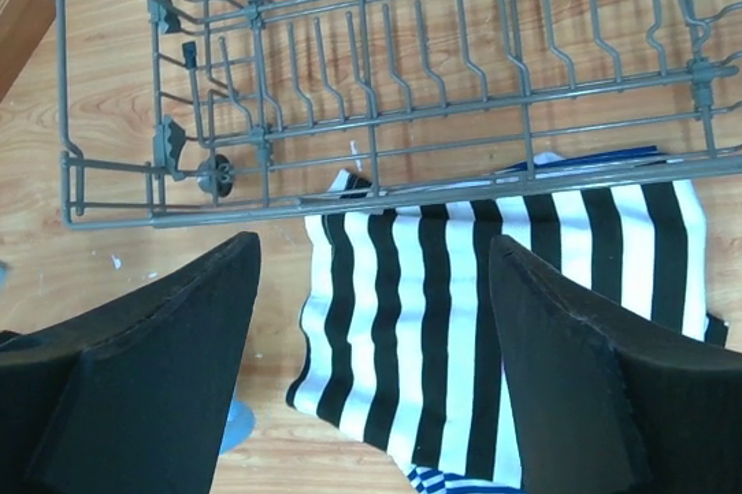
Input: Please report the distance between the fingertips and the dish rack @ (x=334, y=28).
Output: approx. 32.5 centimetres
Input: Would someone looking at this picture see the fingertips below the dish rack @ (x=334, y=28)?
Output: yes
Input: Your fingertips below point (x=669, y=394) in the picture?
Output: no
